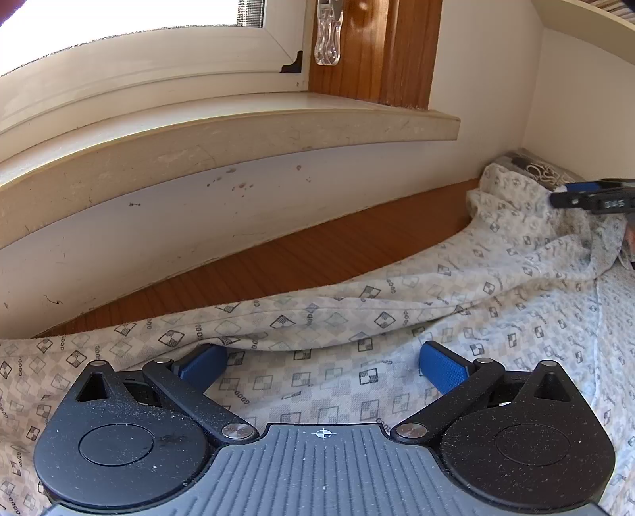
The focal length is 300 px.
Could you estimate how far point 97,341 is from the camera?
0.383 ft

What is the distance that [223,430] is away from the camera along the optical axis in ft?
0.194

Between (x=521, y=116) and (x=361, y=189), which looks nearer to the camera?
(x=361, y=189)

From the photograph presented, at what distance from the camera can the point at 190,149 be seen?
131 millimetres

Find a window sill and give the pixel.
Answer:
[237,134]

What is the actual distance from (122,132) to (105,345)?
0.111m

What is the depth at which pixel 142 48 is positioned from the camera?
159mm

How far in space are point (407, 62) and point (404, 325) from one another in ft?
0.776

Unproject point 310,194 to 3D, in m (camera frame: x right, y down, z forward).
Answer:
(-0.012, -0.062, 0.248)

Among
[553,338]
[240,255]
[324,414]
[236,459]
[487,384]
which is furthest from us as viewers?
[240,255]

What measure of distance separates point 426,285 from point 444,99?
284 mm

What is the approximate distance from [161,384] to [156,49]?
0.259 meters

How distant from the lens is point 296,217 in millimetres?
251

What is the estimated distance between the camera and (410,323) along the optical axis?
155 mm

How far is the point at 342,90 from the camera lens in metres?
0.255

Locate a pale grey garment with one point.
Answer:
(357, 317)

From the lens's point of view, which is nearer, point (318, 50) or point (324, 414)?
point (324, 414)

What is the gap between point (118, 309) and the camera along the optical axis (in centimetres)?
16.5

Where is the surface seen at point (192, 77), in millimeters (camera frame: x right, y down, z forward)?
(-120, -172, 207)
